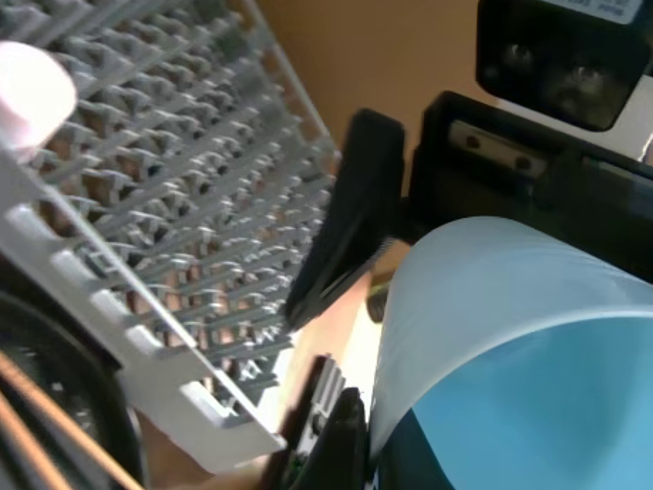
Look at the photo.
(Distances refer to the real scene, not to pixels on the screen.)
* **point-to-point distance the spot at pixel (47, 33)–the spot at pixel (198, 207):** 21.8 centimetres
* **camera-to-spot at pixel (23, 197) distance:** 33.6 centimetres
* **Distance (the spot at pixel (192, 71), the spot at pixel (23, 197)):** 34.5 centimetres
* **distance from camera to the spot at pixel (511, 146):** 16.1 centimetres
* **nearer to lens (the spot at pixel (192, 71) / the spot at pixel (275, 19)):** the spot at pixel (192, 71)
